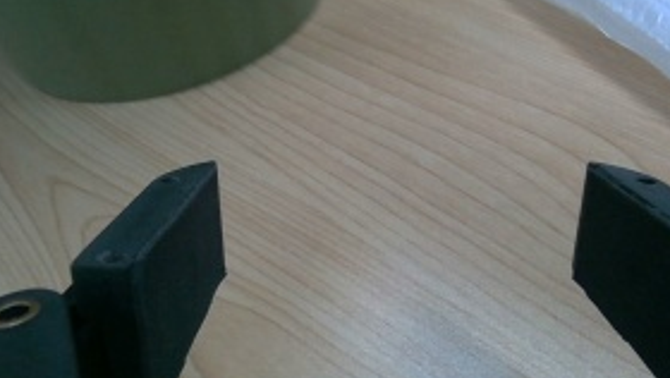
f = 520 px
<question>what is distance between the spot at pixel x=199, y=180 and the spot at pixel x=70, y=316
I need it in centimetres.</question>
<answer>3.2 centimetres.</answer>
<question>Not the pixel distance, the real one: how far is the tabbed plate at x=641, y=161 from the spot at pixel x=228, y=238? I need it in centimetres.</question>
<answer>No tabbed plate visible.</answer>
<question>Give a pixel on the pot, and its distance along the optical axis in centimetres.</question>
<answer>x=135, y=1, 18.7 centimetres</answer>
